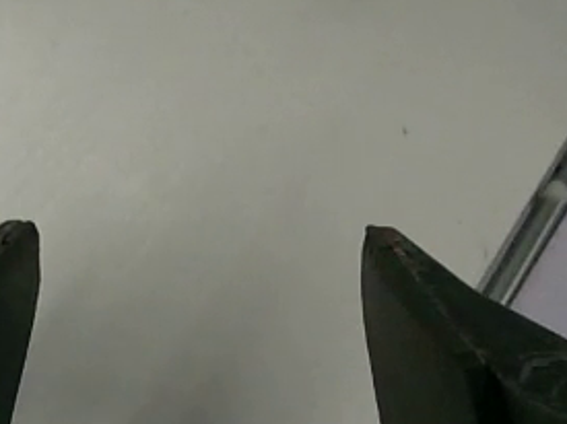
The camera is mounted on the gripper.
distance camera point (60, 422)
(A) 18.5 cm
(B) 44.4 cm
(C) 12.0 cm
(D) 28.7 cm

(D)

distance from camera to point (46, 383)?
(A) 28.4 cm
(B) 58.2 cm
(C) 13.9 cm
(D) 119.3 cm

(A)

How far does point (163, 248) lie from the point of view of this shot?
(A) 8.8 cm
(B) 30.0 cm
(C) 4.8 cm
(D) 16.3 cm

(B)

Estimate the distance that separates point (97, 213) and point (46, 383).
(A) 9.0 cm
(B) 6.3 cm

(B)

